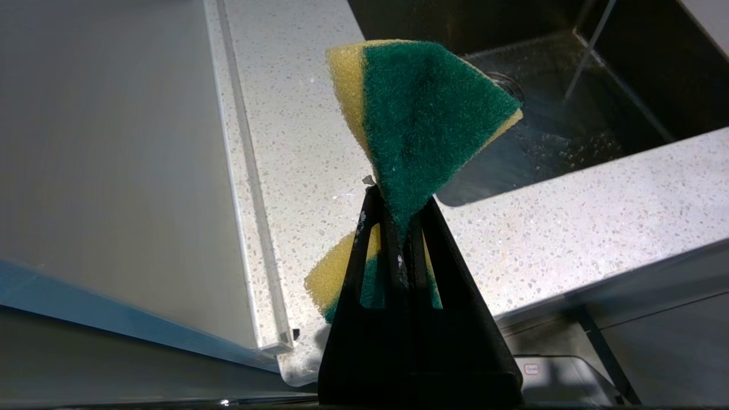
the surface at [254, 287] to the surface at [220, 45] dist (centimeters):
30.4
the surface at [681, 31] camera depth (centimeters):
52.7
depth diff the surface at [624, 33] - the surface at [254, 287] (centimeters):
33.0
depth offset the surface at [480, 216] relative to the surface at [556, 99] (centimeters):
-32.8
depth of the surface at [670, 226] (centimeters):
32.5
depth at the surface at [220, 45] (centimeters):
43.4
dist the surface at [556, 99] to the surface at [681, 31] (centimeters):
18.3
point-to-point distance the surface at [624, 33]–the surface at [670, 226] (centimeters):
46.6
